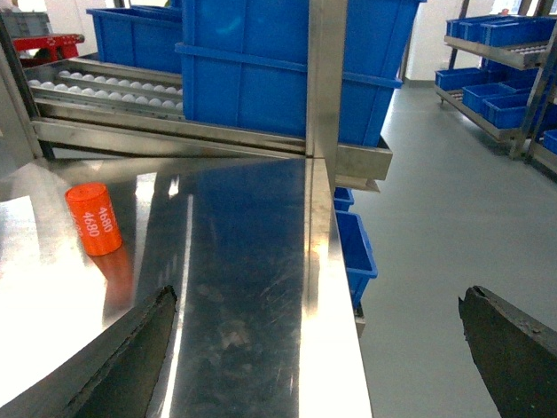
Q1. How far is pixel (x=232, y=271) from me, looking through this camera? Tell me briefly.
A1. Approximately 0.431 m.

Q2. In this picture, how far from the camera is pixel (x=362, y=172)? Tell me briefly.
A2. 0.817 m, roughly.

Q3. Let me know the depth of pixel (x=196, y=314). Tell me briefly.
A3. 0.370 m or so.

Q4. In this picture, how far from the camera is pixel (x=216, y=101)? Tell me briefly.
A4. About 0.801 m.

